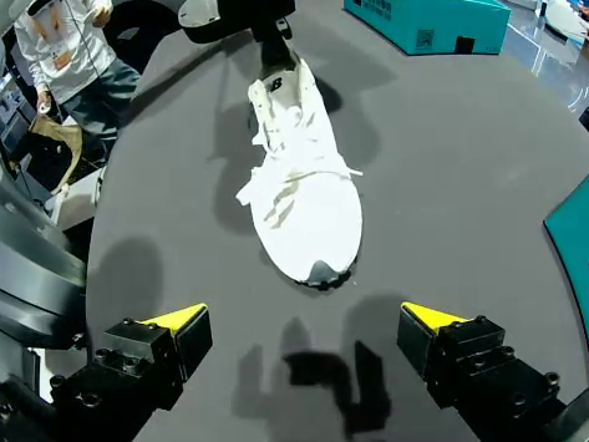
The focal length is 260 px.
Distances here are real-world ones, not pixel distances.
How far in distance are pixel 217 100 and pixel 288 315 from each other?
1.241ft

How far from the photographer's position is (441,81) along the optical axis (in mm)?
369

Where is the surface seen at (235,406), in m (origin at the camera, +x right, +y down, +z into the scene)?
(-0.057, 0.175, 0.200)

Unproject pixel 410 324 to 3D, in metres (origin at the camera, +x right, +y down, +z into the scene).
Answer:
(0.048, 0.044, 0.097)

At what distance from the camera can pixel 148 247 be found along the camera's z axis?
29.7cm

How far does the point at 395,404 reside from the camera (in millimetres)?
180

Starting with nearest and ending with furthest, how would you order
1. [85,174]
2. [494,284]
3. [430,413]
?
[430,413]
[494,284]
[85,174]

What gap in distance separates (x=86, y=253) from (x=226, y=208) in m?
0.63

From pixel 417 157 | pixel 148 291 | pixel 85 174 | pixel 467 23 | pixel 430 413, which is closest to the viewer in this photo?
pixel 430 413

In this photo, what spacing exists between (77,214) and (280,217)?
0.85 m

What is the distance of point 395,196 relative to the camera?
0.28 metres

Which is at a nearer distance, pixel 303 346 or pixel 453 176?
pixel 303 346

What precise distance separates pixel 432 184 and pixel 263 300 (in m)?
0.23

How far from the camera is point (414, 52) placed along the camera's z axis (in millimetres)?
412

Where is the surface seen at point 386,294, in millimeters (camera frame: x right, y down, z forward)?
(86, 69, 230)

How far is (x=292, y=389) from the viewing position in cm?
20.3

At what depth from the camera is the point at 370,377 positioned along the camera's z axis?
19.7cm

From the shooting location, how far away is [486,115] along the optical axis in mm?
318

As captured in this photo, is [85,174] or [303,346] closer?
[303,346]

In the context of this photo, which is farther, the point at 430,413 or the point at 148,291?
the point at 148,291

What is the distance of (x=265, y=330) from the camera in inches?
9.17

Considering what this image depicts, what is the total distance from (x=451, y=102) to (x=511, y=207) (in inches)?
7.89

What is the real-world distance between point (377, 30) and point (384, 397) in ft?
2.29
